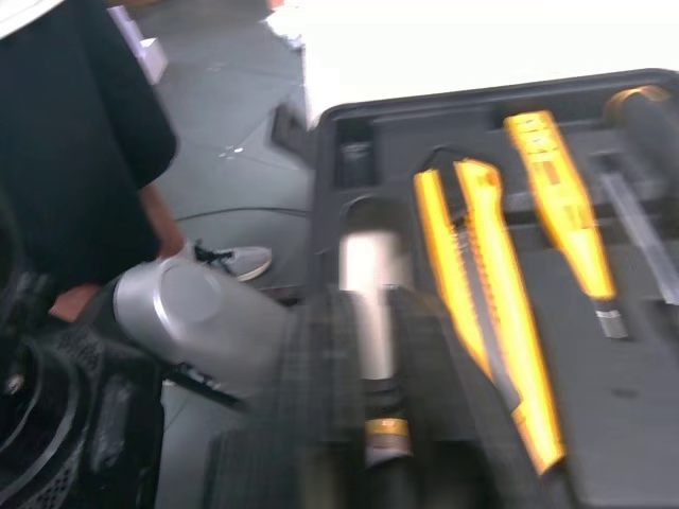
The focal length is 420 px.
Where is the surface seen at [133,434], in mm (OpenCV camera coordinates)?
(-133, 114, 264)

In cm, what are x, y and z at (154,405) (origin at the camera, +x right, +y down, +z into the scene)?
(-13.2, 10.6, 29.3)

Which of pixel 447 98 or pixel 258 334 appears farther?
pixel 258 334

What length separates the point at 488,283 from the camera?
159mm

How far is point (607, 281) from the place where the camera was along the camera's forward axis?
15.4 centimetres

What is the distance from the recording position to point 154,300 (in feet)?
1.126

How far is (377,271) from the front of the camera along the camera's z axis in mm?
186

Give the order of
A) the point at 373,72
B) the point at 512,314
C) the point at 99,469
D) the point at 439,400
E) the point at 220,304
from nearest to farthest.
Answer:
the point at 439,400 → the point at 512,314 → the point at 99,469 → the point at 373,72 → the point at 220,304

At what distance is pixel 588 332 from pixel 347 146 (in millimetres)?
150

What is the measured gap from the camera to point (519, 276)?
16.0 cm

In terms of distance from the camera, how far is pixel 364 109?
0.231 meters

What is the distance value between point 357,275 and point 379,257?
1.3 cm

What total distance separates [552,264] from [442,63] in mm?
192

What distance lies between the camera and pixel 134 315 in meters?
0.342

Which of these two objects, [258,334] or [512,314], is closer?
[512,314]

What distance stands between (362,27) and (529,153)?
8.53 inches

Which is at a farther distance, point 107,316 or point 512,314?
point 107,316

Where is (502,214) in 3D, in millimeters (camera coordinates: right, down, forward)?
(73, -19, 186)

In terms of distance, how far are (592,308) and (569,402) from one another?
0.125 feet

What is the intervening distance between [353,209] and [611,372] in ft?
0.384

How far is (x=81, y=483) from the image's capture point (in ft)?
0.745

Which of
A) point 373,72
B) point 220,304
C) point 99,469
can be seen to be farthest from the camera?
point 220,304

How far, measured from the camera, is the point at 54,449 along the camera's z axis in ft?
0.730
